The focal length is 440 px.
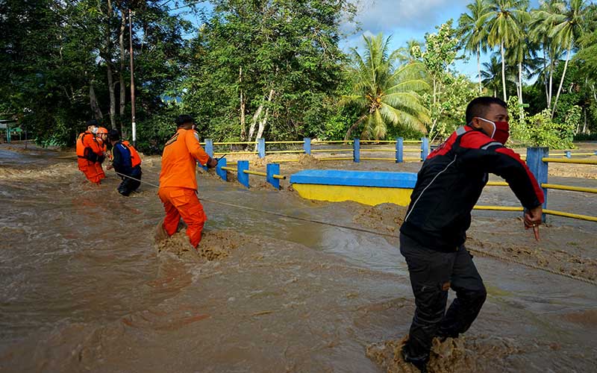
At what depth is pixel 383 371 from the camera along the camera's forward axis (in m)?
2.83

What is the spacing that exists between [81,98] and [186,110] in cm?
547

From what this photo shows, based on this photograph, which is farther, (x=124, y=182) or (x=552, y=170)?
(x=552, y=170)

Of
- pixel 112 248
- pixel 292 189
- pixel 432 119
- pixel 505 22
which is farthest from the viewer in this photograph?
pixel 505 22

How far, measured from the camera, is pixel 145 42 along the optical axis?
22562 mm

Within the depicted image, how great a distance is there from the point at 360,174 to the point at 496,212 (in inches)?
107

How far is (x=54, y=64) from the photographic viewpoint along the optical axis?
67.0 ft

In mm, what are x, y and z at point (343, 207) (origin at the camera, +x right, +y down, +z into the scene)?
(814, 370, 7891)

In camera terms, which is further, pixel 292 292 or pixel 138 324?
pixel 292 292

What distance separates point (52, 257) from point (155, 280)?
5.28 ft

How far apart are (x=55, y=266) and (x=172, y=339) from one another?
2.44 metres

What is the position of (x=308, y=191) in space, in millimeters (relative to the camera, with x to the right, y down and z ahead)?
(200, 96, 8680)

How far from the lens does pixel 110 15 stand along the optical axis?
20.6 m

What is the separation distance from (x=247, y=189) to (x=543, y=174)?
21.4 feet

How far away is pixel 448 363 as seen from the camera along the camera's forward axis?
2.81 metres

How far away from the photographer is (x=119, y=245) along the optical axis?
18.9ft

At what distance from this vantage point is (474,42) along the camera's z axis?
130 feet

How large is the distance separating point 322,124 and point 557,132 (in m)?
11.9

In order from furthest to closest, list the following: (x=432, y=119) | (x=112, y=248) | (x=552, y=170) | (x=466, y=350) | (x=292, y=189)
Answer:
1. (x=432, y=119)
2. (x=552, y=170)
3. (x=292, y=189)
4. (x=112, y=248)
5. (x=466, y=350)

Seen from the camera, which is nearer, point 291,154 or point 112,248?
point 112,248

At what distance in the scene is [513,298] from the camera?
402 centimetres

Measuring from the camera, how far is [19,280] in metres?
4.44

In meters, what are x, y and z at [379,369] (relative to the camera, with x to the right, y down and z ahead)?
(0.53, 1.19, 2.85)
